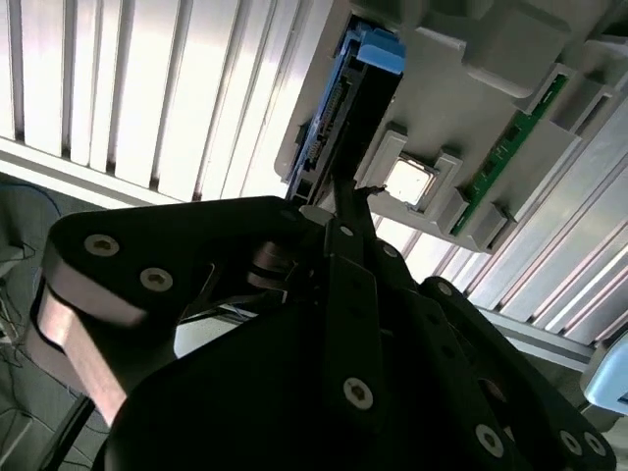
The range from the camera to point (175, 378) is 6.2 cm.
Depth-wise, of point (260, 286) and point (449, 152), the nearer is point (260, 286).
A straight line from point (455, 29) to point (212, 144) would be 20.9 cm long.
